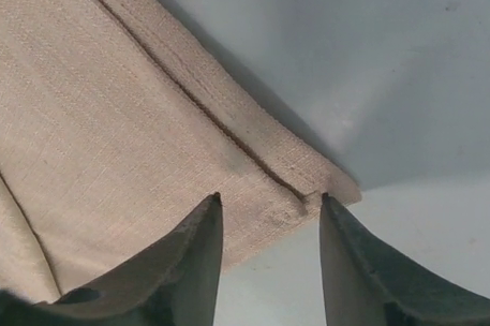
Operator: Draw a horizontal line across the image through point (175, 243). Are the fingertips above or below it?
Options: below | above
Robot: above
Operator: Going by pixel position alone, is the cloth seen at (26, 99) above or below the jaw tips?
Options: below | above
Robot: above
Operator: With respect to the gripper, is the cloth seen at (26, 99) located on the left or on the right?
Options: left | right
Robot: left
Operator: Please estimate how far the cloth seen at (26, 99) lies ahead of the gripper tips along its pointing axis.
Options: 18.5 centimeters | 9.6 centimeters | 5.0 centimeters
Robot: 5.0 centimeters
